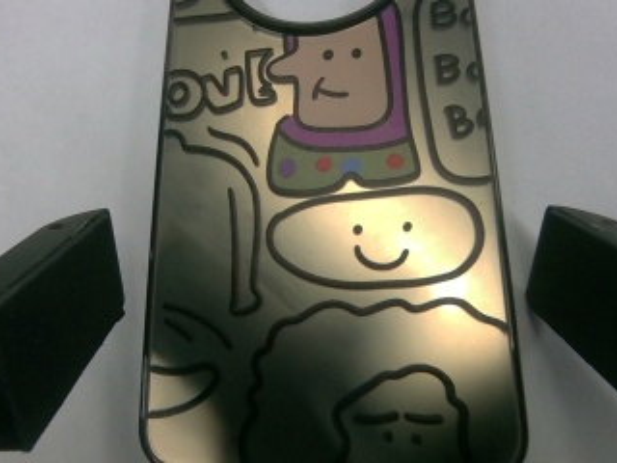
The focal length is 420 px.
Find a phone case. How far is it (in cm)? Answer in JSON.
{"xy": [330, 332], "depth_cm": 8.7}
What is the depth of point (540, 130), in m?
0.105
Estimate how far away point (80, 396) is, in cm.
10.1
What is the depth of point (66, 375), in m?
0.063
